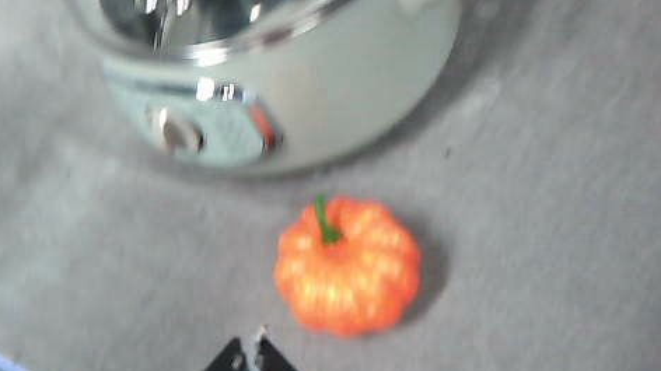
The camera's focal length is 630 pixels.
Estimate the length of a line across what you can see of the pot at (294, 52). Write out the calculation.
Actual span ≈ 23.6 cm
Edge pixels: (83, 37), (455, 37)
Span in the image = 455 - 83 = 372 px
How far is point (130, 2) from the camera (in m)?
0.47
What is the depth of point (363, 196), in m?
0.42
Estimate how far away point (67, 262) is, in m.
0.47
